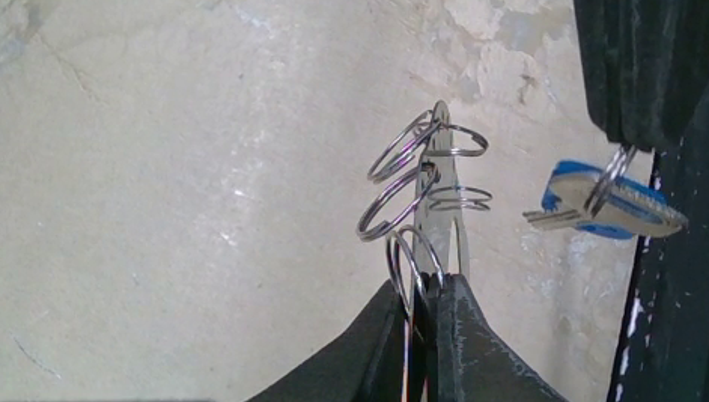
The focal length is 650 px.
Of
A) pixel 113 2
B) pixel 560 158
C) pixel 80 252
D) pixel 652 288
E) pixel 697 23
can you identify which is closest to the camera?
pixel 697 23

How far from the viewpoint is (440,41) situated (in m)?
0.352

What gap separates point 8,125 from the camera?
376 mm

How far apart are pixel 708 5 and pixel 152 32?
0.347m

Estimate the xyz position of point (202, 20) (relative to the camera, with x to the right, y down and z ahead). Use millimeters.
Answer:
(-83, -101, 376)

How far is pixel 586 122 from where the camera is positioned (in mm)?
328

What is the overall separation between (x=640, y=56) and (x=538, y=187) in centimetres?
25.1

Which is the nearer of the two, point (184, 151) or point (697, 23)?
point (697, 23)

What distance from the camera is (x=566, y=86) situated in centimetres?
33.5

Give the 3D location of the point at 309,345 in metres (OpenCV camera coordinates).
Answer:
(-0.020, 0.069, 0.323)

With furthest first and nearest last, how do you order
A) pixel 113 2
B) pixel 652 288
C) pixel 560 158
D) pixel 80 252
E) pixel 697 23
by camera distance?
pixel 113 2, pixel 80 252, pixel 560 158, pixel 652 288, pixel 697 23

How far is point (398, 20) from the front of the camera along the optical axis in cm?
35.9

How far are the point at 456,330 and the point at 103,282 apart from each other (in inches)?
10.83

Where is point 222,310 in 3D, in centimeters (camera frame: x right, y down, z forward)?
(-6.3, 5.3, 33.3)

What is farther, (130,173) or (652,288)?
(130,173)

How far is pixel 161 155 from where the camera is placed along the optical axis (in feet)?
1.178

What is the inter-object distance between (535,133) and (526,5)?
76mm

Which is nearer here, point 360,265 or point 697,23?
point 697,23

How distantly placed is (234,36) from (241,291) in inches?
5.52

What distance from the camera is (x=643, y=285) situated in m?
0.303

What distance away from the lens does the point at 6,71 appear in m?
0.385

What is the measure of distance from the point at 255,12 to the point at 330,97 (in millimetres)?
68

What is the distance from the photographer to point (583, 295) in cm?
30.8
